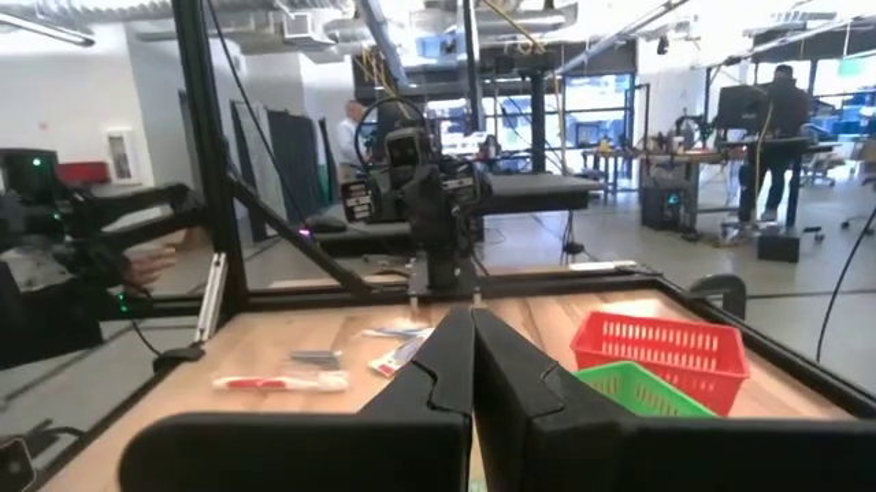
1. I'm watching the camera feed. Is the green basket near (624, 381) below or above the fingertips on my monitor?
The green basket near (624, 381) appears below the fingertips in the image.
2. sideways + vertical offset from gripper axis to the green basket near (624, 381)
Move the gripper 16.6 centimetres to the right and 20.5 centimetres down.
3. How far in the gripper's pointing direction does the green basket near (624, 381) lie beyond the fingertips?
Something like 24.6 centimetres.
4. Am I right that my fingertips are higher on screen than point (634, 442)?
Yes.
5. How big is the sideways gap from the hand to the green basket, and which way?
About 16.6 centimetres to the right.
